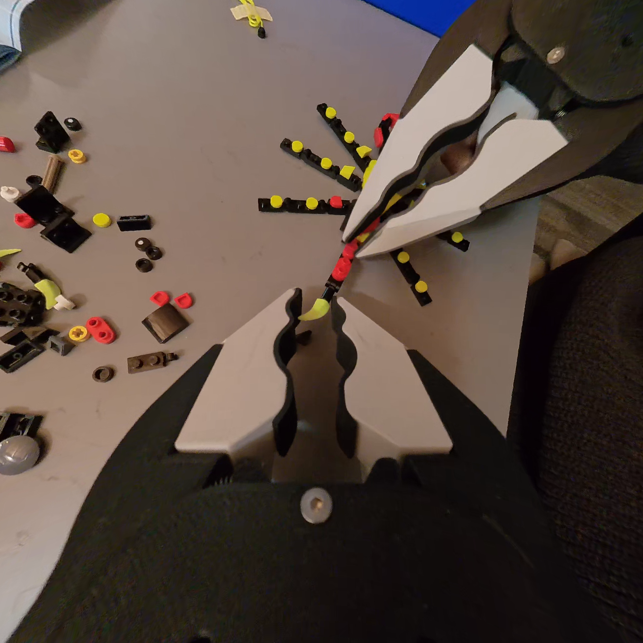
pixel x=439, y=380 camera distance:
8.2 centimetres
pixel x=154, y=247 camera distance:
15.6 centimetres
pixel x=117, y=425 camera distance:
12.9 centimetres
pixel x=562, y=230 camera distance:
134.8 centimetres
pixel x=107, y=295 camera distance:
14.6 centimetres
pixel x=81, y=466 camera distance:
12.1 centimetres
